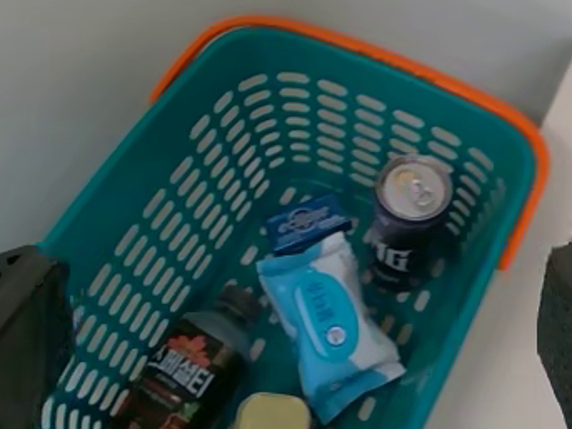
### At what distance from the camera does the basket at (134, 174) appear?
464 millimetres.

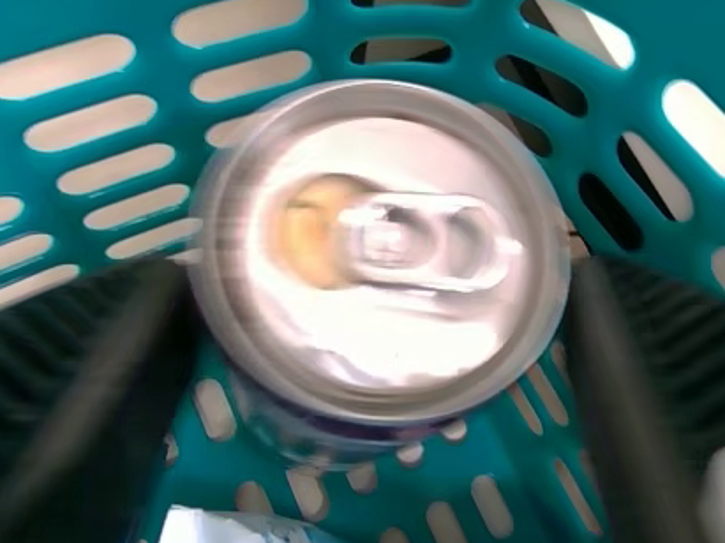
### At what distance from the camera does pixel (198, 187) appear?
178 millimetres.

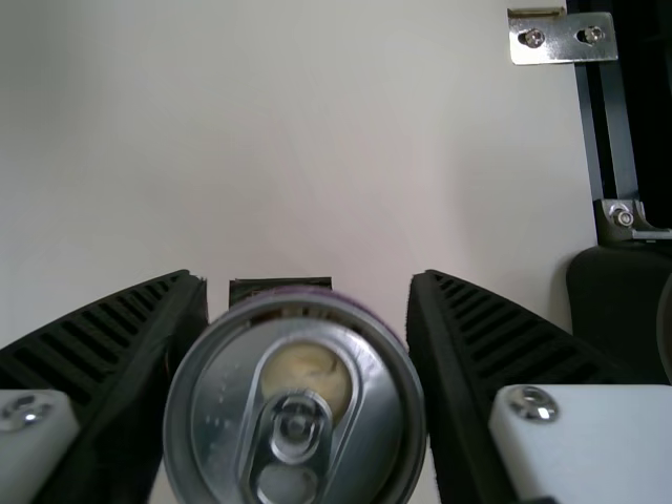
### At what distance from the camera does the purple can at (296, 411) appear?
84 millimetres.

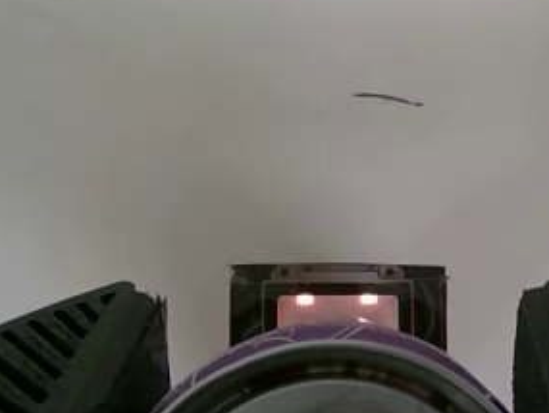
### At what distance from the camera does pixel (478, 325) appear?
238 millimetres.

